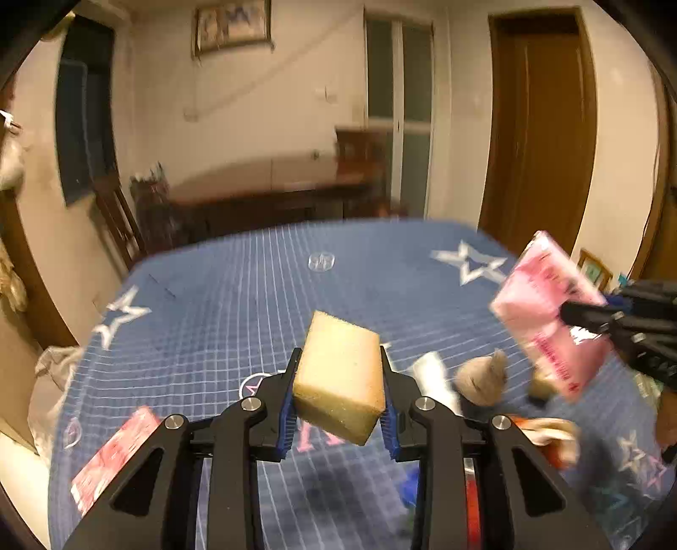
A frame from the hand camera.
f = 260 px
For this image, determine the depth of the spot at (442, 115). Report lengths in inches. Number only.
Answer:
69.1
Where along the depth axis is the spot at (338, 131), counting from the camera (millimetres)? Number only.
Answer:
1610
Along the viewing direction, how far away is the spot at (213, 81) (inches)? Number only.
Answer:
49.5
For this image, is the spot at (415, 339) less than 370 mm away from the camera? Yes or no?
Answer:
yes
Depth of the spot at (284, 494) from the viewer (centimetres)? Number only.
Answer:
13.3
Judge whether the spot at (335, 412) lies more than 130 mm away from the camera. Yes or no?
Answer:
no
